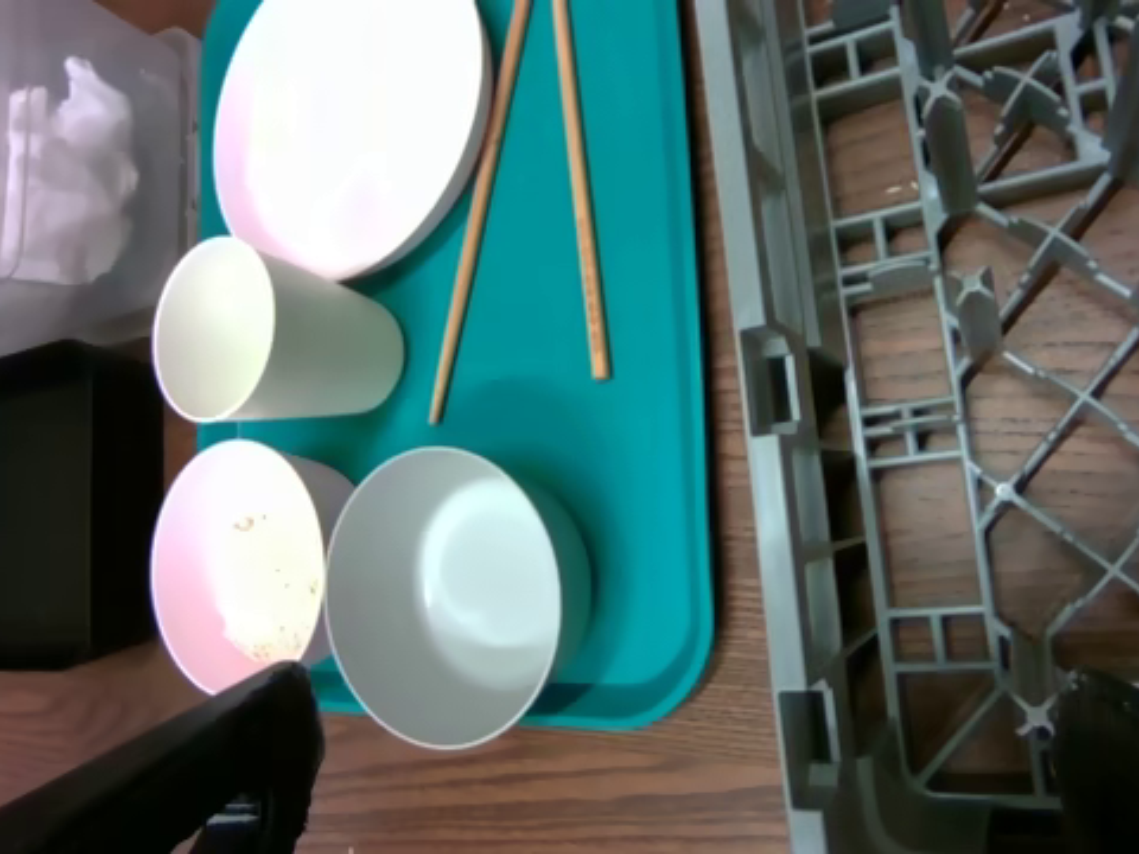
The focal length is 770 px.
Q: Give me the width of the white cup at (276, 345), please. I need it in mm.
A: about 65 mm
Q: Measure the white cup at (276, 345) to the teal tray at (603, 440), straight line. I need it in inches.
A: about 5.3 in
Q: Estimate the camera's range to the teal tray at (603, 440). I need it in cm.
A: about 33.4 cm
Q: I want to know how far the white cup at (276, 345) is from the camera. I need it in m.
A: about 0.303 m
